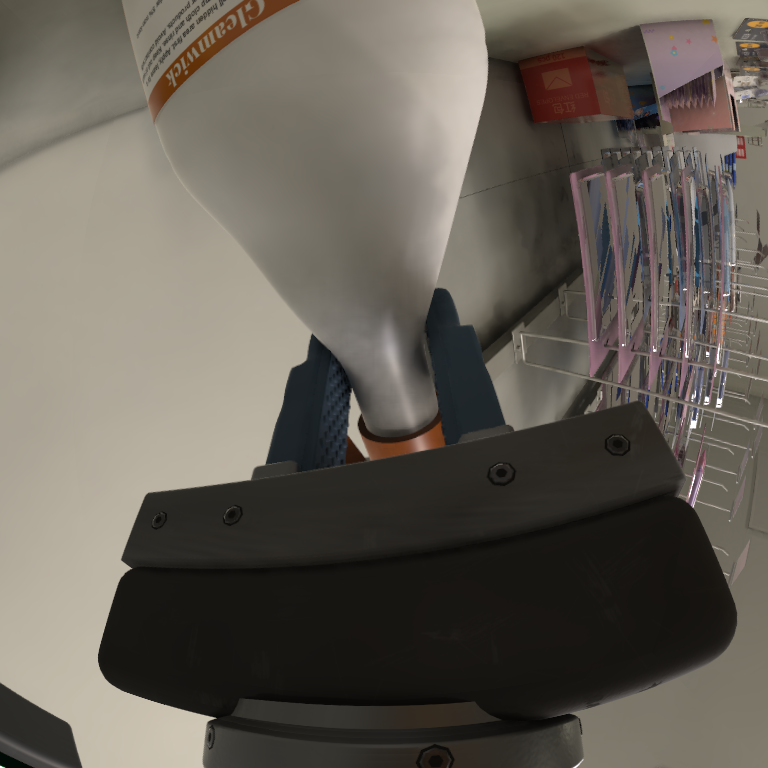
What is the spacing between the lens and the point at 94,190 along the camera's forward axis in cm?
22.1

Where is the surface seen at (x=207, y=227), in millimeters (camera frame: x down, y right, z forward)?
(-132, -148, 294)

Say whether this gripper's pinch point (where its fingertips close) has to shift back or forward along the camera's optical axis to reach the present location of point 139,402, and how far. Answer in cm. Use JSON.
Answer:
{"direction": "forward", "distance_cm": 13.1}

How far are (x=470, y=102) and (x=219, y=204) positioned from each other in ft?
0.233

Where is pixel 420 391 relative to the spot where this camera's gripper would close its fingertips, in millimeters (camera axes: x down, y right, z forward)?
(26, 11, -27)

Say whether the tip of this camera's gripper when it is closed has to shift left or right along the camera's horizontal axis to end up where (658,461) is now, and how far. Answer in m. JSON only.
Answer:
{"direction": "right", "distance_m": 0.044}

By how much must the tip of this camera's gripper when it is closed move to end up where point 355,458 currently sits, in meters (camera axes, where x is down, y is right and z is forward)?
(0.057, -0.014, 0.022)

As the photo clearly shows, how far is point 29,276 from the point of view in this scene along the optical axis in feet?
0.663

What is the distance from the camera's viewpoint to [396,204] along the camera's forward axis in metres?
0.082

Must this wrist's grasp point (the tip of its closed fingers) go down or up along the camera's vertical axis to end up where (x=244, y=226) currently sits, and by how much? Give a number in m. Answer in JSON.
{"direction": "up", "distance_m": 0.020}

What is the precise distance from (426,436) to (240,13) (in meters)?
0.130

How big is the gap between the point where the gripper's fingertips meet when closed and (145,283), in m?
0.230

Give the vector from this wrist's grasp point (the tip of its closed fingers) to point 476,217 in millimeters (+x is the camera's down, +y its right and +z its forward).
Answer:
(-159, 101, 250)

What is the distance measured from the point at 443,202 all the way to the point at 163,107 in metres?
0.083

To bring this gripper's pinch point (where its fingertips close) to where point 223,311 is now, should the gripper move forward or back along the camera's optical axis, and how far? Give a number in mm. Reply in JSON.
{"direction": "forward", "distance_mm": 168}

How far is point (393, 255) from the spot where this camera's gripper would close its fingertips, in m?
0.063

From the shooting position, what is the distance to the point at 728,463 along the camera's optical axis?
5.298 ft

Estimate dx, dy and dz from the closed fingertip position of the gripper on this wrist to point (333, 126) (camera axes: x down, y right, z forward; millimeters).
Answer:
(-29, -11, -84)

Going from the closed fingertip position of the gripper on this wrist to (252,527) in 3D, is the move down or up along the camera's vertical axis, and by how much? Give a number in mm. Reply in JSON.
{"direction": "down", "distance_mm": 50}

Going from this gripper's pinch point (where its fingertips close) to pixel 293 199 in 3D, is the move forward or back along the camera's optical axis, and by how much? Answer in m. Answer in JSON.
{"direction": "back", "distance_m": 0.067}
